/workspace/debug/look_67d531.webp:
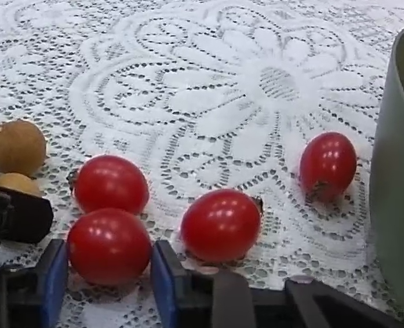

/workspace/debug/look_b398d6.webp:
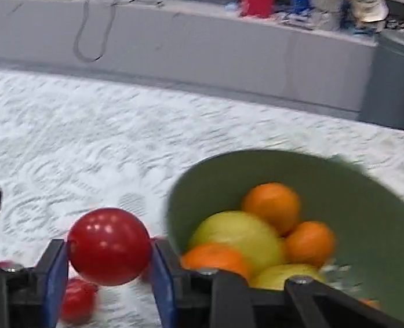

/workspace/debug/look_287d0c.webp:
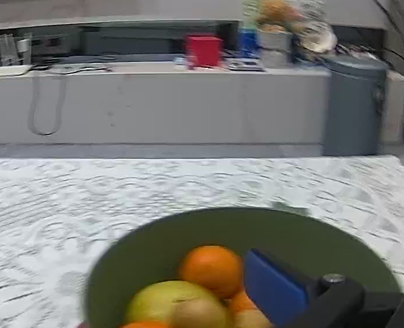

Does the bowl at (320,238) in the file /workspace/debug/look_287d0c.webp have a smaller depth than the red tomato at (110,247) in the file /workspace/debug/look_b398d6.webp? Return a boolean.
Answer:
false
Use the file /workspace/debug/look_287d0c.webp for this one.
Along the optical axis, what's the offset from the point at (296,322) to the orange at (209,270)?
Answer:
22.7 cm
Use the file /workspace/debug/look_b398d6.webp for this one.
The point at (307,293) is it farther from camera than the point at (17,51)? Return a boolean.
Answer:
false
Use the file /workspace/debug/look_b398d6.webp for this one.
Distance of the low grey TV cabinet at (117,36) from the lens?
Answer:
174.2 cm
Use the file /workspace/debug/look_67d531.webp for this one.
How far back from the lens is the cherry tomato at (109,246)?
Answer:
13.3 cm
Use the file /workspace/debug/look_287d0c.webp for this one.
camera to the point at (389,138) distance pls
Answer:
188.4 cm
